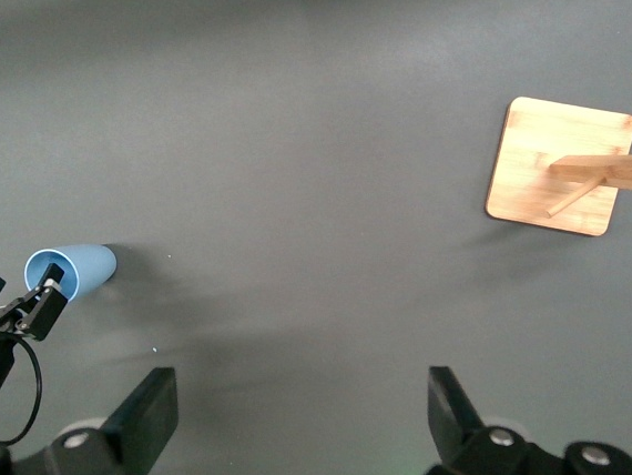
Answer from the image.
distance camera point column 621, row 225
No need to be exact. Don't use digits. Fifty-seven centimetres.
How far back from the lens is point column 159, row 339? No need to be exact. Don't use digits. Sixty-eight centimetres.
Distance from point column 522, row 187 to point column 61, row 307? No need to be exact. Don't use digits. Sixty-one centimetres.
Estimate depth: point column 522, row 187. No need to be exact. Don't use digits. Fifty-seven centimetres.
What's the camera's distance to point column 252, row 129? No need to be exact. Don't use digits. Sixty-one centimetres.
